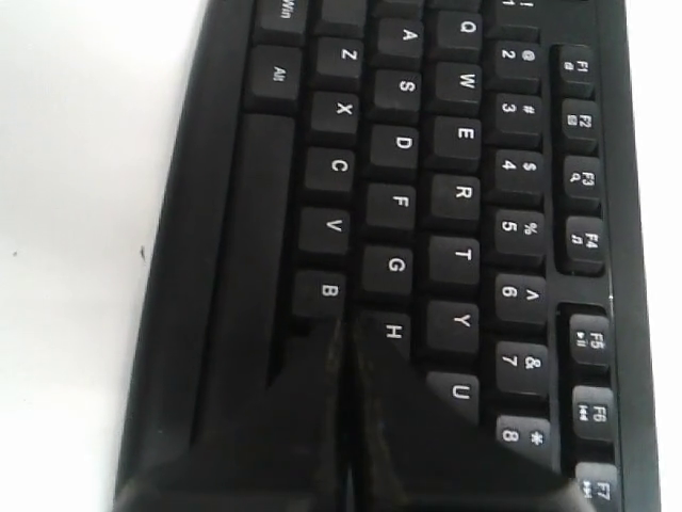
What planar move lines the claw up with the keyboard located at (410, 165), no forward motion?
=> 2.1 centimetres right and 3.7 centimetres up, then it's aligned.
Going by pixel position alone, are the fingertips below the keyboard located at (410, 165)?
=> Yes.
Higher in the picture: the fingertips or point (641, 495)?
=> The fingertips are higher in the picture.
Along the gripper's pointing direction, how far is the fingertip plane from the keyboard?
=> 5.7 centimetres along the approach axis.
